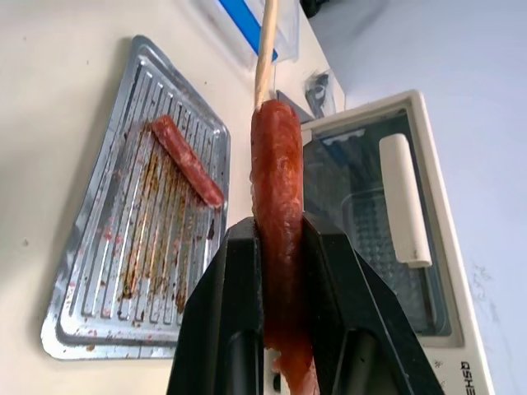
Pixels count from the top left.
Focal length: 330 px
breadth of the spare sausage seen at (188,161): 18mm
